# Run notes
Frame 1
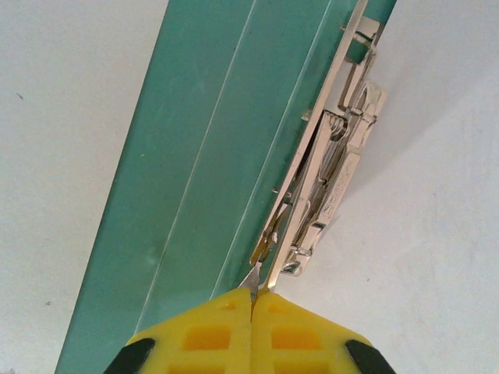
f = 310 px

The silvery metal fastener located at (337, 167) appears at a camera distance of four inches.
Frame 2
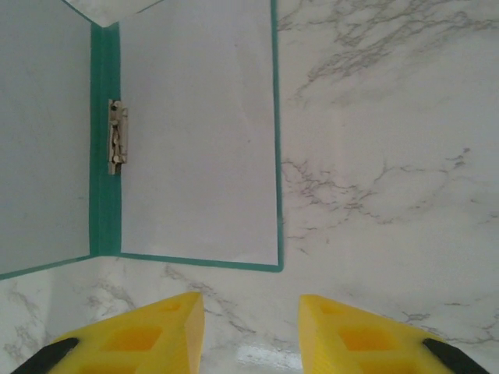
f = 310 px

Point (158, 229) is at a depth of fourteen inches.
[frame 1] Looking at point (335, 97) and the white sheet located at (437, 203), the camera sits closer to point (335, 97).
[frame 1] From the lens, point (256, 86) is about three inches away.
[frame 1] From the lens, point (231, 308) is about three inches away.
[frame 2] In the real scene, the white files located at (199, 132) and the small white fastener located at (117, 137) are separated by five inches, point to point.
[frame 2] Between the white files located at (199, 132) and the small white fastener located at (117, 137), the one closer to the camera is the white files.
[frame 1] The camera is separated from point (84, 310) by three inches.
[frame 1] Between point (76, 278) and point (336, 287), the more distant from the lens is point (336, 287).
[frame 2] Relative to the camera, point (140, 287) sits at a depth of fourteen inches.
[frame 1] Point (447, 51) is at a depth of four inches.
